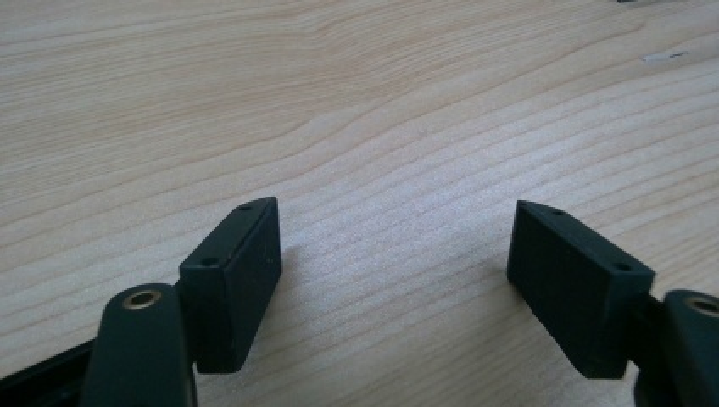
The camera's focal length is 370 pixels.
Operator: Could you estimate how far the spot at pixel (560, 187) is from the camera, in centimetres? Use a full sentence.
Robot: Measured from the camera, the spot at pixel (560, 187) is 12.4 cm away.
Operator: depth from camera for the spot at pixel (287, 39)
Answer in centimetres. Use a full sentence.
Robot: From the lens, the spot at pixel (287, 39) is about 15.9 cm away.
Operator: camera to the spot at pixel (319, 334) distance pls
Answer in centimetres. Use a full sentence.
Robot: The z-distance from the camera to the spot at pixel (319, 334) is 10.1 cm.
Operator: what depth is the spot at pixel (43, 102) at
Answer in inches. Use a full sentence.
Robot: Along the camera's viewing axis, the spot at pixel (43, 102) is 5.6 in out.
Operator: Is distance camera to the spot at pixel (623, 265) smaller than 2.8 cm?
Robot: no
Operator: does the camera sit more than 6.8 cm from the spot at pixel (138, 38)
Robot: yes
